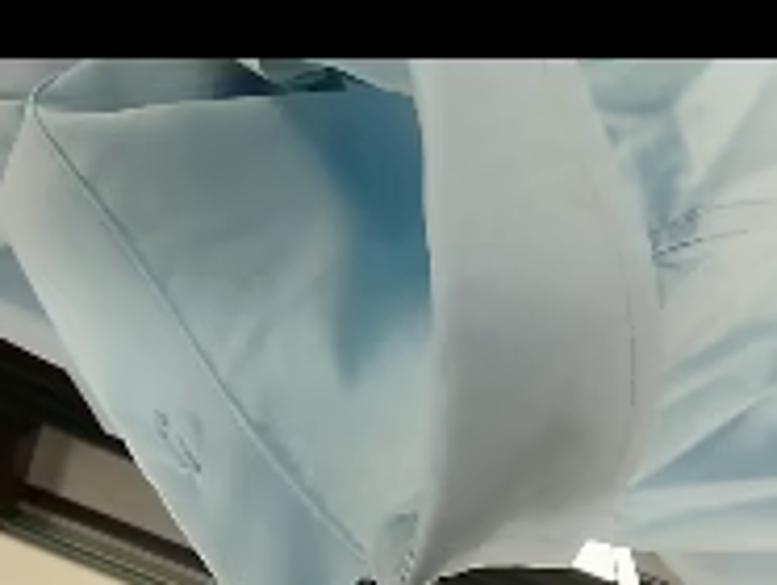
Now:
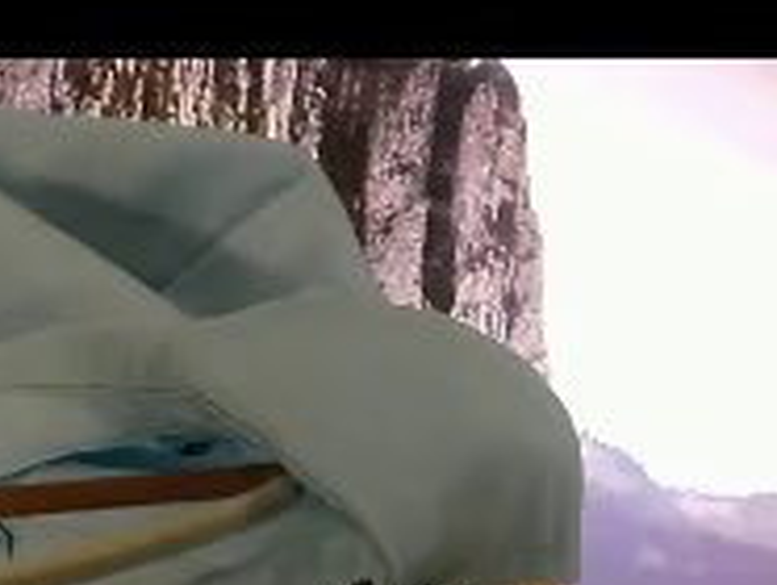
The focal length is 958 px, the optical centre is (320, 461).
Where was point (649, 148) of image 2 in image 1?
out of view
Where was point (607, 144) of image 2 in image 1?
out of view
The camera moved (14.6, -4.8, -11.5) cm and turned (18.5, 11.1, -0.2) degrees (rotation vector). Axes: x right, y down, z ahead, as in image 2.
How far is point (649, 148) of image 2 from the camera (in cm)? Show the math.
In image 1: out of view, so can't triangulate
Depth: about 46.6 cm
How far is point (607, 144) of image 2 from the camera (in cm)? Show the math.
In image 1: out of view, so can't triangulate
Depth: about 46.6 cm
